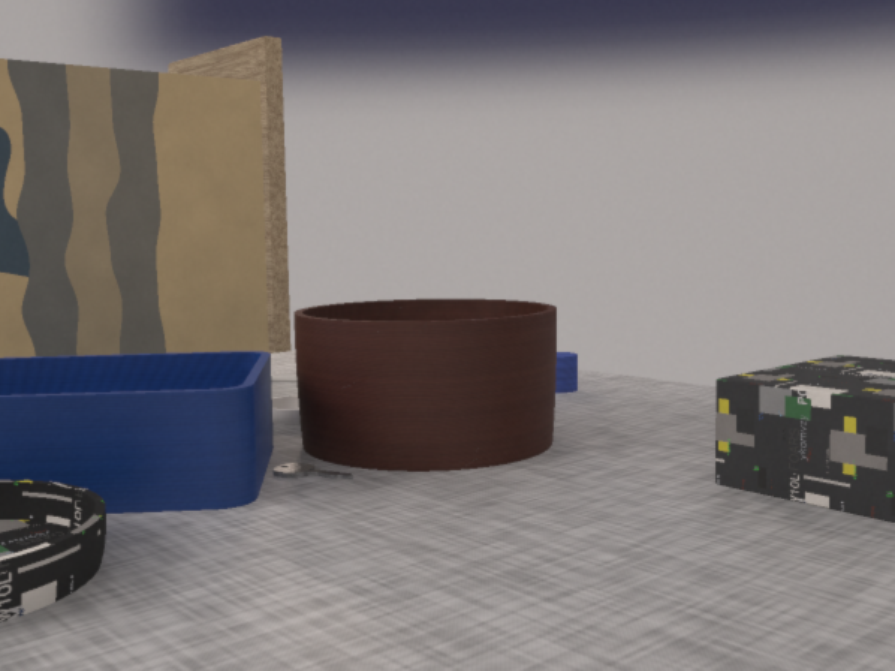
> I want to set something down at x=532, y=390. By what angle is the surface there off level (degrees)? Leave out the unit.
88
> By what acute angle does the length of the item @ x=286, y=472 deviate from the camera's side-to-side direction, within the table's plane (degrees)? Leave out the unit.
26
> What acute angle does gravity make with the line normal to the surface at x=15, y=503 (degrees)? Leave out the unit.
85
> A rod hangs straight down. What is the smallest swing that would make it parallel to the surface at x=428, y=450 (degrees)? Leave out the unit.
4
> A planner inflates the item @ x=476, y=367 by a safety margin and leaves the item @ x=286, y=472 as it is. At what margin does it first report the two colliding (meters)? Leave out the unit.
0.016
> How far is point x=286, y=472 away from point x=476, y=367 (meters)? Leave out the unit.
0.112
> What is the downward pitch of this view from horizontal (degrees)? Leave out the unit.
6
